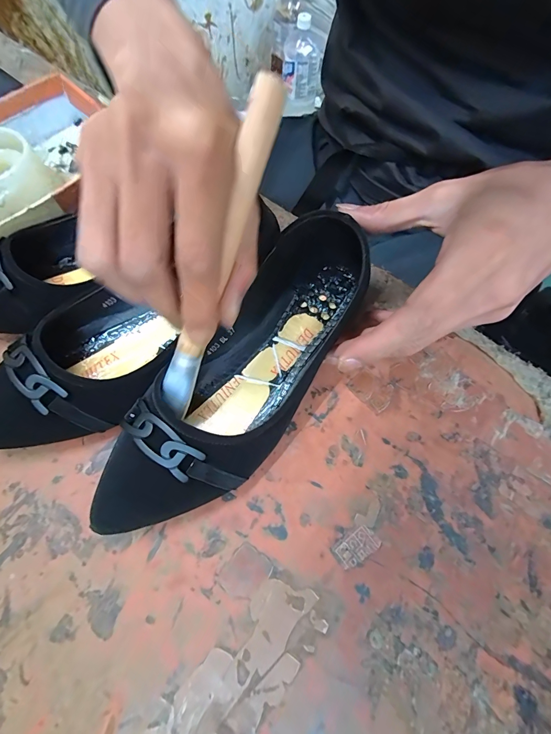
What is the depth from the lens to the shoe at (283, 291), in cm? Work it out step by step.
Opposite edges: (359, 227), (99, 533)
Actual size across the line of sight ≈ 25.5 cm
Apparent size = sqrt((359 - 99)^2 + (533 - 227)^2) = 402 px
Focal length ≈ 330 px
Distance from the camera = focal length * actual size / apparent size = 330 * 25.5 / 402 = 20.9 cm
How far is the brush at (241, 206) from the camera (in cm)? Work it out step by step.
Opposite edges: (275, 74), (173, 412)
Actual size across the line of sight ≈ 18.2 cm
Apparent size = sqrt((275 - 173)^2 + (412 - 74)^2) = 353 px
Distance from the camera = focal length * actual size / apparent size = 330 * 18.2 / 353 = 17.0 cm
